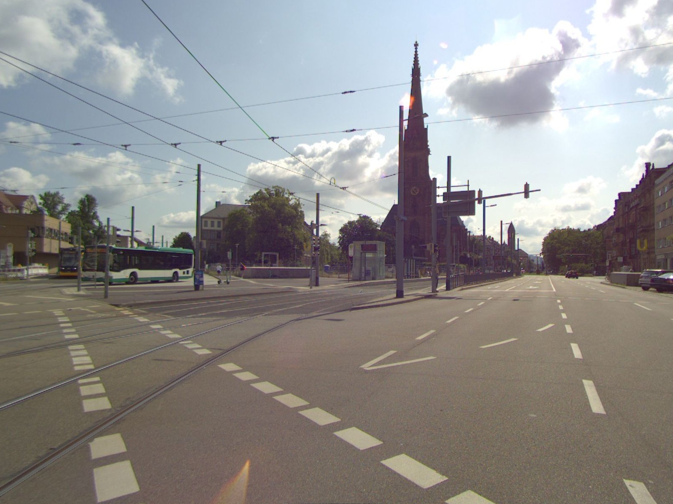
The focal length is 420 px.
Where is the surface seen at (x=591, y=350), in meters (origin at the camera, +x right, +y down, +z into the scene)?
(4.71, 1.75, 7.57)

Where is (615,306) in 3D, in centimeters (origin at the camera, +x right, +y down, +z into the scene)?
(1024, 194, 1502)

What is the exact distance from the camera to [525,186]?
24303 mm

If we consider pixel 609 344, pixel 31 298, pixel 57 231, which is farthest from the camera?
pixel 57 231

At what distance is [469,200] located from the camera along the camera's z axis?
25.6 m

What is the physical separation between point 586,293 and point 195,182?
23360 millimetres

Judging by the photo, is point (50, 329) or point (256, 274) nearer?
point (50, 329)

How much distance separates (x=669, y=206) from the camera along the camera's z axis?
65.5 m

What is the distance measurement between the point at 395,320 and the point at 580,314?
600 cm

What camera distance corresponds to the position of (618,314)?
1282 centimetres

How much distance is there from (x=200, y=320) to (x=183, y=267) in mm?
31838

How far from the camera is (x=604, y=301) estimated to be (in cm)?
1701

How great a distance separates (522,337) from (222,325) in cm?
734

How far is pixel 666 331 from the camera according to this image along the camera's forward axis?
32.1ft

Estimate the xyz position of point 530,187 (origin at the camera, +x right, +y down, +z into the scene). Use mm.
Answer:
(11243, -3609, 23828)

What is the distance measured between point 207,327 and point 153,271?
29.1m

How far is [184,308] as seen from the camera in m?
14.9

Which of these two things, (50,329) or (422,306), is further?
(422,306)

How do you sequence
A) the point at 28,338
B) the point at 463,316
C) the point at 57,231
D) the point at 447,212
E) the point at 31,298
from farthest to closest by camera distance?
the point at 57,231, the point at 447,212, the point at 31,298, the point at 463,316, the point at 28,338

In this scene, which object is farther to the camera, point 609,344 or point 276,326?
point 276,326

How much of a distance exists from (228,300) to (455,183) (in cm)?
1576

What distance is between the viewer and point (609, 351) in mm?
7411

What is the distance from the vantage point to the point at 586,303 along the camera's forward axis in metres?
16.2
